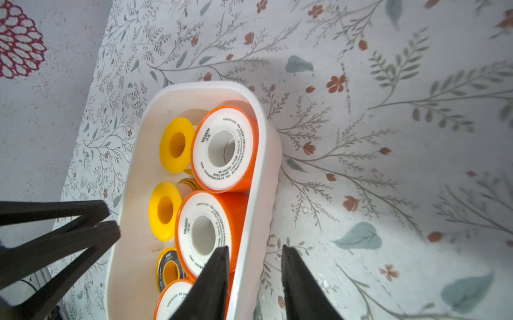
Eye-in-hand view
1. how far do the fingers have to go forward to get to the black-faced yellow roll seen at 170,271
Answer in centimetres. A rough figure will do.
The black-faced yellow roll seen at 170,271 is 7 cm ahead.
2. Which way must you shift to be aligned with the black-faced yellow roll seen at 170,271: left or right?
Left, judging by the image.
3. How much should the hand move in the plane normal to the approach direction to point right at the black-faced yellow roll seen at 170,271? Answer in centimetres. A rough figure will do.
To line the gripper up with the black-faced yellow roll seen at 170,271 in its own frame, it should move 10 cm left and 12 cm down.
